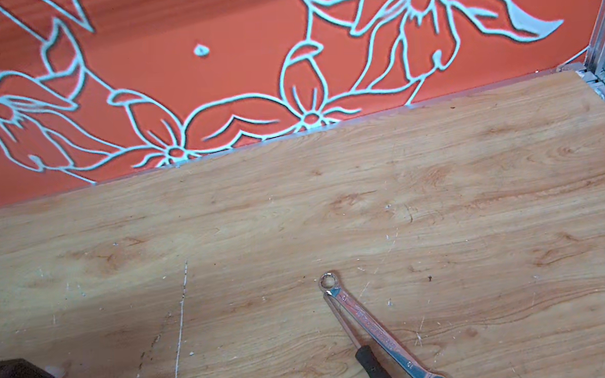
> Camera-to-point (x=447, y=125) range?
~464 millimetres.
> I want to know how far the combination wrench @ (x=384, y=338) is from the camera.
~294 millimetres.
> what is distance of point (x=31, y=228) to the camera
~599 millimetres.
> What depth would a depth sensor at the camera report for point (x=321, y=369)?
~301 millimetres.
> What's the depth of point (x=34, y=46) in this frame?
~528 millimetres.
